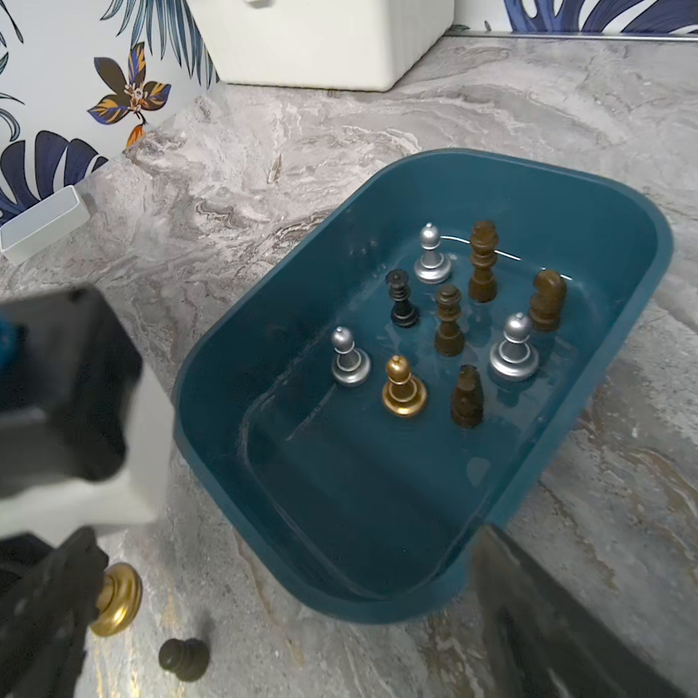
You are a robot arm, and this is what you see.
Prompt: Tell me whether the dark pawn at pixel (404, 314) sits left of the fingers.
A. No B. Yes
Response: A. No

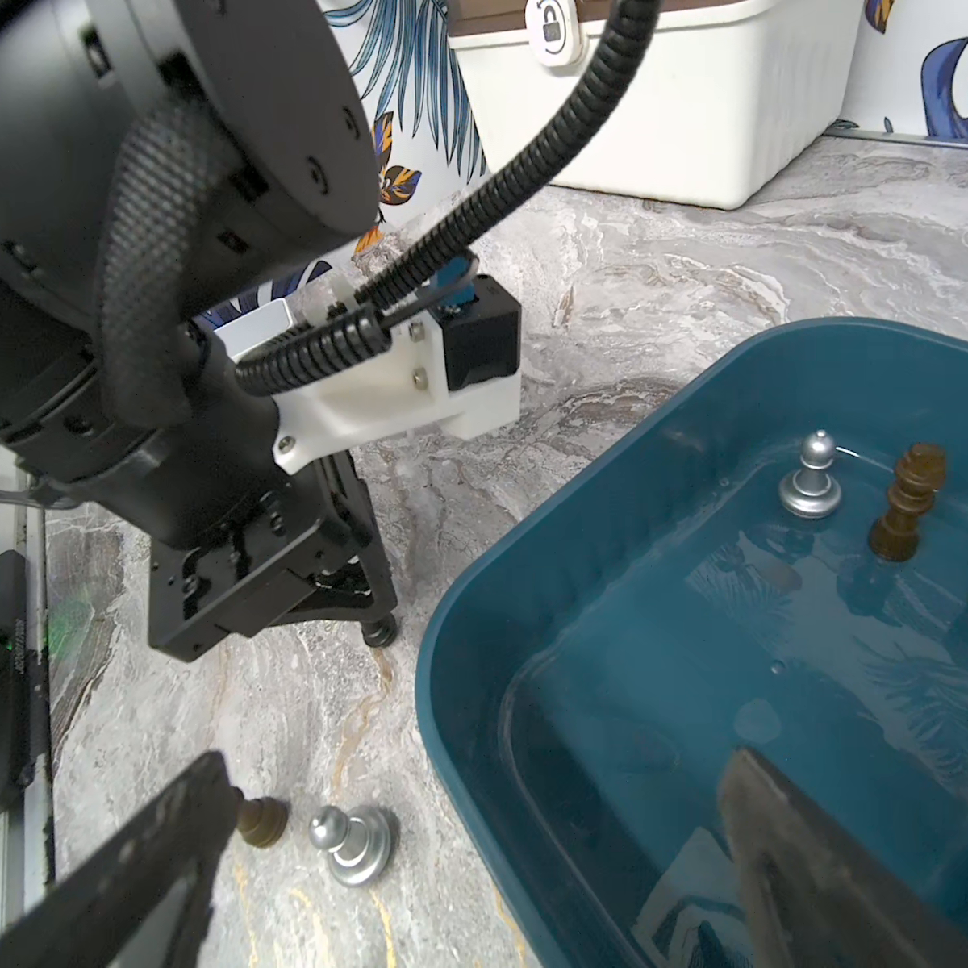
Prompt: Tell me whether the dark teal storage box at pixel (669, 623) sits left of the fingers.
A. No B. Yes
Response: A. No

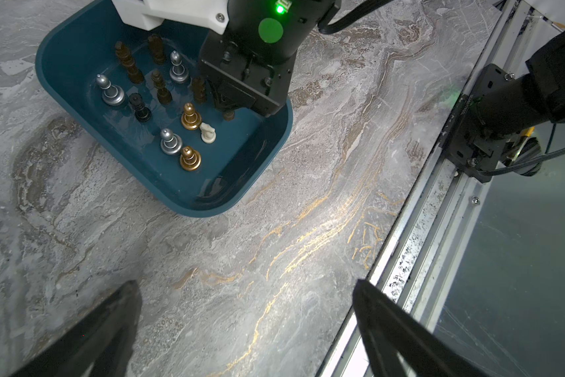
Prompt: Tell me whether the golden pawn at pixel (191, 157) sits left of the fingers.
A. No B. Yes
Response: B. Yes

